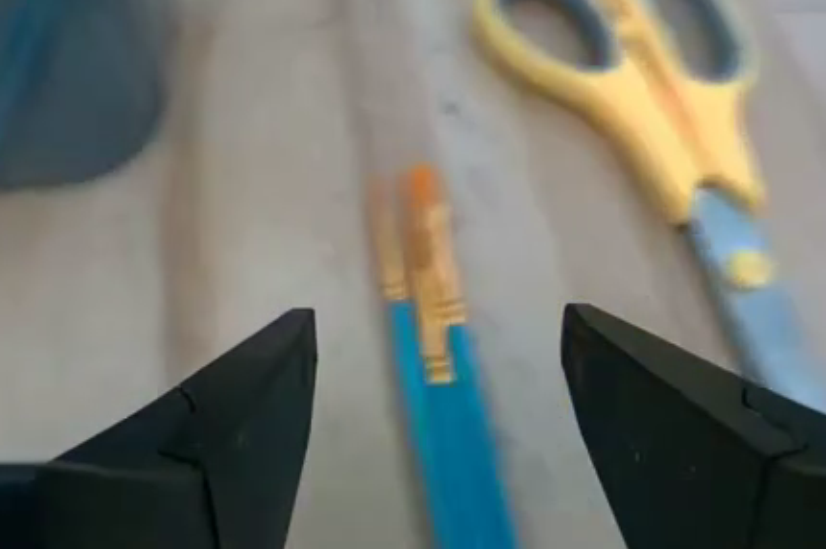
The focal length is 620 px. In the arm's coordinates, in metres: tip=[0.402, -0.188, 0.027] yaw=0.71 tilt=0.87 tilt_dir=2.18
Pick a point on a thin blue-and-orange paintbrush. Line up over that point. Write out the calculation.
Thin blue-and-orange paintbrush: at (429, 344)
Going straight down, the gripper lands at: (408, 372)
Error right in the image ≈ 0.005 m
Error up in the image ≈ 0.006 m
Image right, in the arm's axes = (cos(yaw), sin(yaw)) = (cos(0.71), sin(0.71)) = (0.758, 0.652)
Image up, in the arm's axes = (-sin(yaw), cos(yaw)) = (-0.652, 0.758)
Move = error right · image right + error up · image up = 0.005 · (0.758, 0.652) + 0.006 · (-0.652, 0.758) = (0.000, 0.008) m
Goal = tip + move = (0.402, -0.188) + (0.000, 0.008) = (0.402, -0.180) m
Distance to move = √(0.000² + 0.008²) = 0.008 m
Lined up before the move (within 0.02 m)? 0.008 < 0.02, so yes
